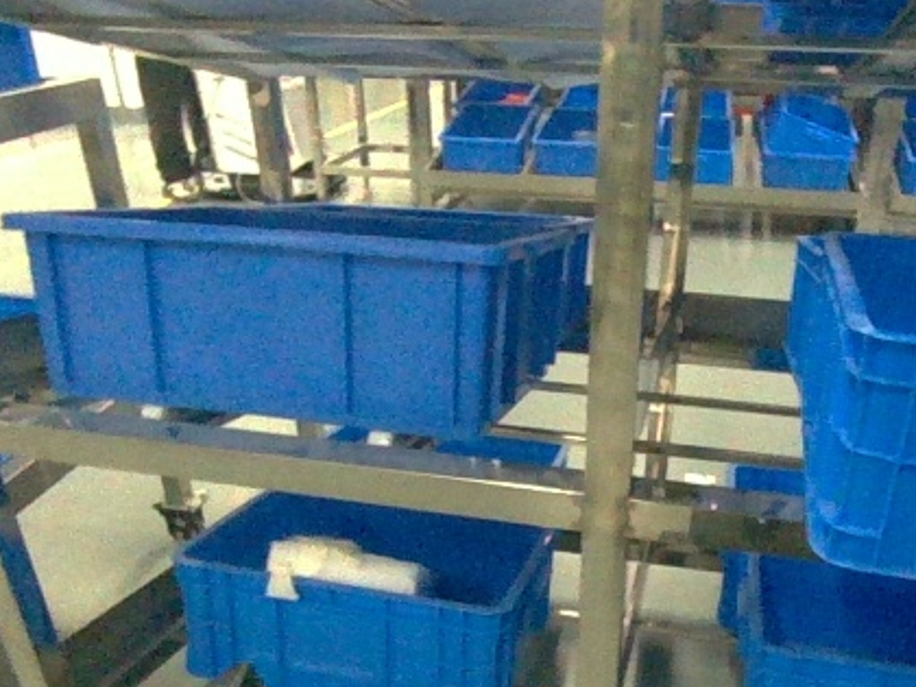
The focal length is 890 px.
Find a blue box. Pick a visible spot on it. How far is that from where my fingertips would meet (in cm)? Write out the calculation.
Where the fingertips would meet: pixel (630, 675), depth ≈ 10.0 cm
Blue box: pixel (400, 655), depth ≈ 101.9 cm
Forward = object depth − fingertip depth = 101.9 − 10.0 = 91.9 cm
Right of the fingertips ≈ -18.6 cm
Down from the fingertips ≈ 18.5 cm
Total distance = √(forward² + right² + down²) = √(91.9² + (-18.6)² + 18.5²) = 95.6 cm
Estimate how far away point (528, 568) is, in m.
1.07
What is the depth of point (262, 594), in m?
1.03
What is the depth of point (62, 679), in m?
1.03
